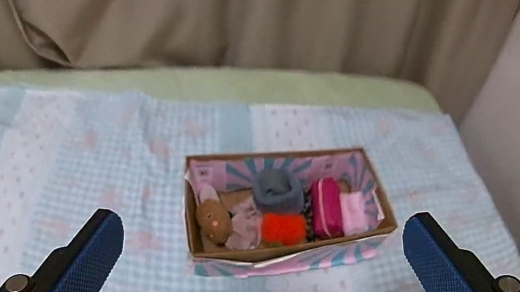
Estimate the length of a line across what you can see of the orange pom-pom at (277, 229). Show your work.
Actual size ~ 7.5 cm
Endpoints: (260, 229), (306, 229)
Size in the image = 306 - 260 = 46 px
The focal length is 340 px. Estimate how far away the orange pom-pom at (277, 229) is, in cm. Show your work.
Depth = focal length * actual size / size in the image = 340 * 7.5 / 46 = 55.4 cm
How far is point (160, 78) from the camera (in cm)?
86.2
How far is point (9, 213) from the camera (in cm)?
52.6
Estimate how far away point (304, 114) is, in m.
0.843
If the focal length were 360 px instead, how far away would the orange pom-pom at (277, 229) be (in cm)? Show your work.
Depth = focal length * actual size / size in the image = 360 * 7.5 / 46 = 58.7 cm
